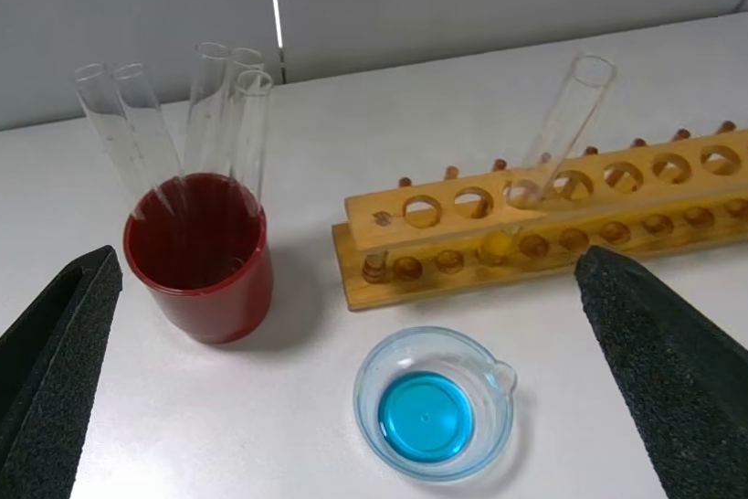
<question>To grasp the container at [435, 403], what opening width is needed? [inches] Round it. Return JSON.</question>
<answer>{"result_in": 4}</answer>
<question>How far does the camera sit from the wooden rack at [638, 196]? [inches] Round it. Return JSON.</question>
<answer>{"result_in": 13}</answer>
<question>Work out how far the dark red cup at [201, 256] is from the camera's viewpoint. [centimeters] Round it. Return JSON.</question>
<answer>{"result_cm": 40}</answer>
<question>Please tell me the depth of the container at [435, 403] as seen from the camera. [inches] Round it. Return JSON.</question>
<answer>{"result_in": 15}</answer>
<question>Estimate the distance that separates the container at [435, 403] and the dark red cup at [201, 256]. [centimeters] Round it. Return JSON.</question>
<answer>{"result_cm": 18}</answer>
